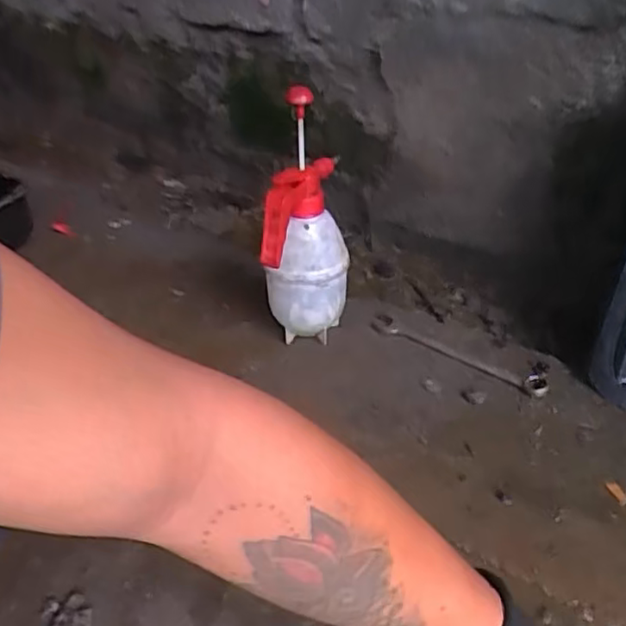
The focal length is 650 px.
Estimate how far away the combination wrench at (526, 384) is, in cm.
87.8
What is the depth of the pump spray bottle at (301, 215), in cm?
85.0
